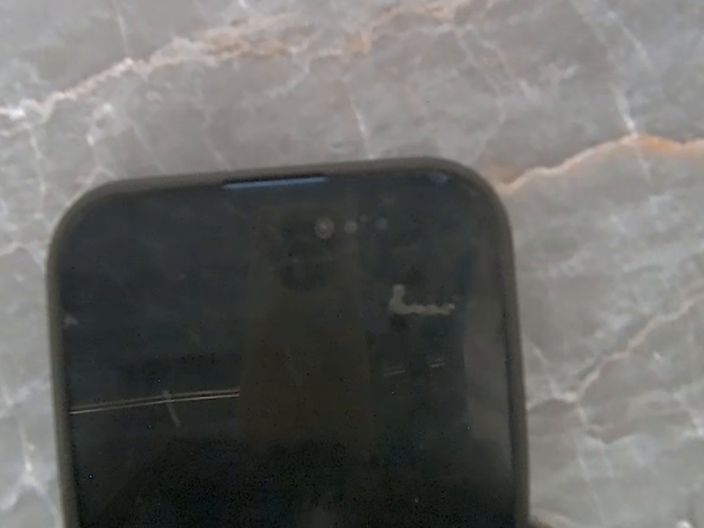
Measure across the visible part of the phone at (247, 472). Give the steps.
Real size: about 7.4 cm
Edge pixels: (62, 482), (524, 459)
Apparent size = sqrt((524 - 62)^2 + (482 - 459)^2) = 463 px
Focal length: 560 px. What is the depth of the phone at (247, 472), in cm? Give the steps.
Distance from the camera = focal length * real size / apparent size = 560 * 7.4 / 463 = 9.0 cm
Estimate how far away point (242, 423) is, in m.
0.088
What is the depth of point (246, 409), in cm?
8.8
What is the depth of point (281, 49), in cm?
10.1
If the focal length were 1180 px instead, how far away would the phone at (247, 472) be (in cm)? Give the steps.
Distance from the camera = focal length * real size / apparent size = 1180 * 7.4 / 463 = 18.9 cm
